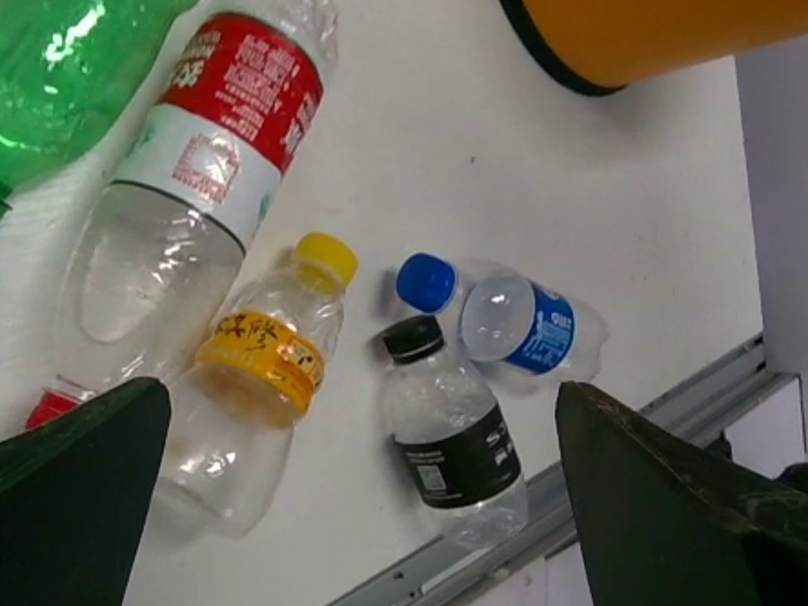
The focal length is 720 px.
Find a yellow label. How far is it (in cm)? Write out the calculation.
Location: (255, 344)
Edges: (216, 330), (321, 383)
Size in pixels = √((321 - 216)² + (383 - 330)²) = 118 px
Real size ≈ 5.2 cm
Depth = focal length × real size / size in pixels = 720 × 5.2 / 118 = 31.7 cm
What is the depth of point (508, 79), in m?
0.488
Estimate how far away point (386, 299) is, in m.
0.418
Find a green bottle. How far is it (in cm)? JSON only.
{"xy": [44, 62], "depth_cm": 25.8}
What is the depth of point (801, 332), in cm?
80.0
